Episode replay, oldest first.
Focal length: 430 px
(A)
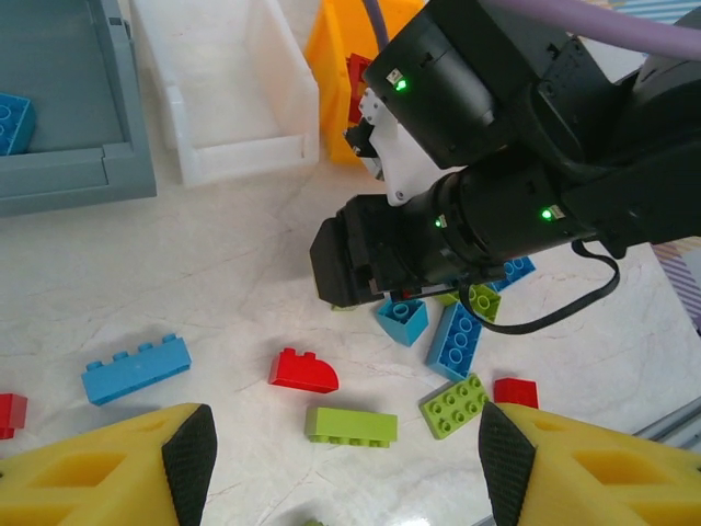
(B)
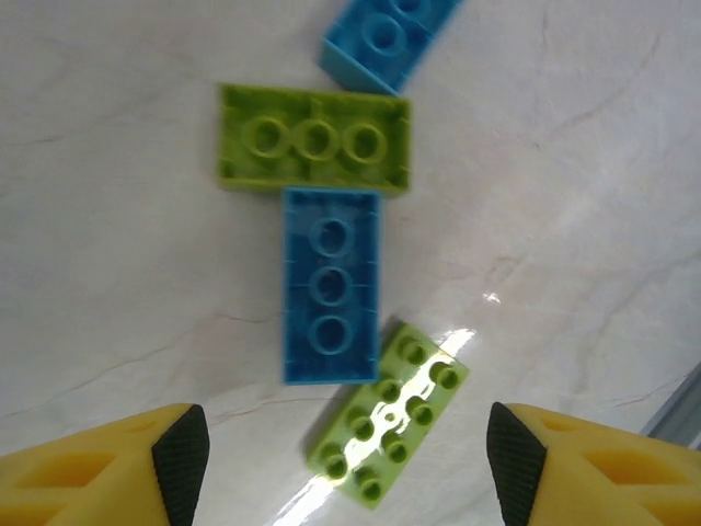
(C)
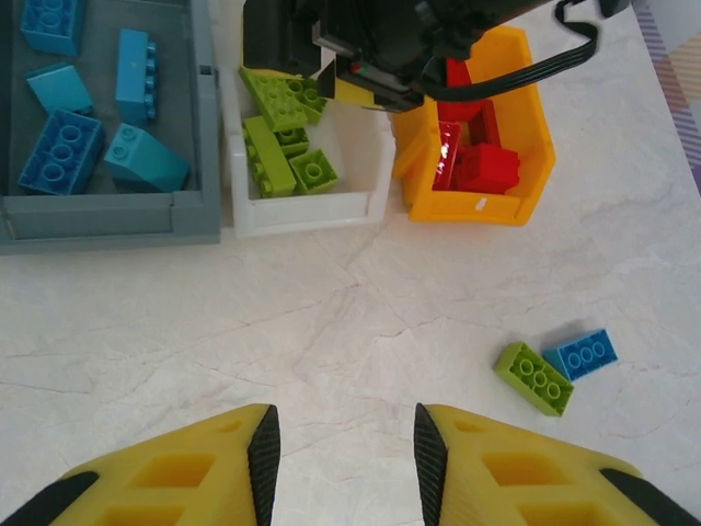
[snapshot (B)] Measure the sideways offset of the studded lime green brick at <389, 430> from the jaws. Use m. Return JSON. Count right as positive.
{"right_m": 0.016}
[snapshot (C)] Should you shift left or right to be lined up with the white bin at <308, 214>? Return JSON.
{"value": "left"}
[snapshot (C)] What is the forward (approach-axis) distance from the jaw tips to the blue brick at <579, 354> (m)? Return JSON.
{"value_m": 0.244}
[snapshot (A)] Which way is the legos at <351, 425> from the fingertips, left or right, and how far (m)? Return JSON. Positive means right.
{"right_m": 0.005}
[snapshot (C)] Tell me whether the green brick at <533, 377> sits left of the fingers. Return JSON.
{"value": false}
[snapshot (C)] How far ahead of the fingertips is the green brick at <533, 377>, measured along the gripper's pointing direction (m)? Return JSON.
{"value_m": 0.217}
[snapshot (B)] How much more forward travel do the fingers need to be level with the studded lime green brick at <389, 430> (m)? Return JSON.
{"value_m": 0.046}
